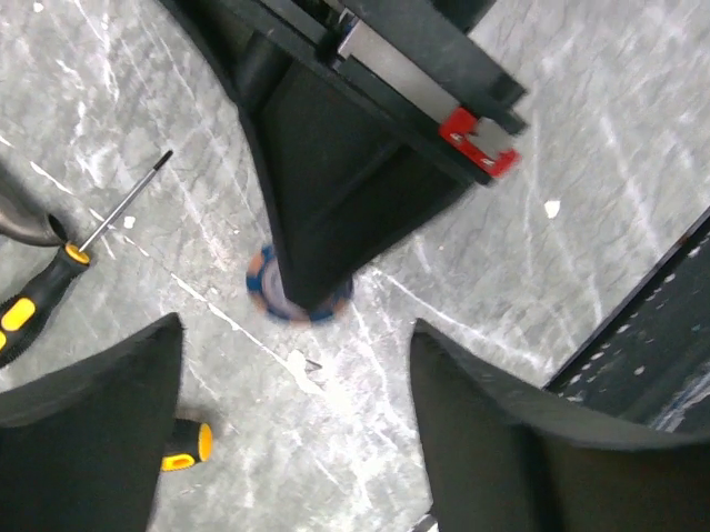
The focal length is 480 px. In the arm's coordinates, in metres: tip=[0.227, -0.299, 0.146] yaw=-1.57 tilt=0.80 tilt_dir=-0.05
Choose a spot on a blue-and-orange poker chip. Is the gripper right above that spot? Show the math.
Blue-and-orange poker chip: pixel (260, 285)
Where the gripper would land: (295, 280)
Error right in the image ~ -0.020 m
Error up in the image ~ -0.003 m
Image right, in the arm's axes = (cos(yaw), sin(yaw)) = (cos(-1.57), sin(-1.57)) = (0.001, -1.000)
Image up, in the arm's axes = (-sin(yaw), cos(yaw)) = (1.000, 0.001)
Move = error right * image right + error up * image up = -0.020 * (0.001, -1.000) + (-0.003) * (1.000, 0.001) = (-0.003, 0.020) m
Target = tip + move = (0.227, -0.299) + (-0.003, 0.020) = (0.224, -0.279) m
Length of the move = sqrt((-0.003)**2 + 0.020**2) = 0.02022 m
Lined up (within 0.02 m)? 0.02022 >= 0.02, so no
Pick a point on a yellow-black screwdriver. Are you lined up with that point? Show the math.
Yellow-black screwdriver: pixel (11, 328)
Where the gripper would land: (295, 280)
Error right in the image ~ -0.151 m
Error up in the image ~ -0.025 m
Image right, in the arm's axes = (cos(yaw), sin(yaw)) = (cos(-1.57), sin(-1.57)) = (0.001, -1.000)
Image up, in the arm's axes = (-sin(yaw), cos(yaw)) = (1.000, 0.001)
Move = error right * image right + error up * image up = -0.151 * (0.001, -1.000) + (-0.025) * (1.000, 0.001) = (-0.025, 0.151) m
Target = tip + move = (0.227, -0.299) + (-0.025, 0.151) = (0.202, -0.148) m
Length of the move = sqrt((-0.025)**2 + 0.151**2) = 0.153 m
Lined up (within 0.02 m)? 0.153 >= 0.02, so no
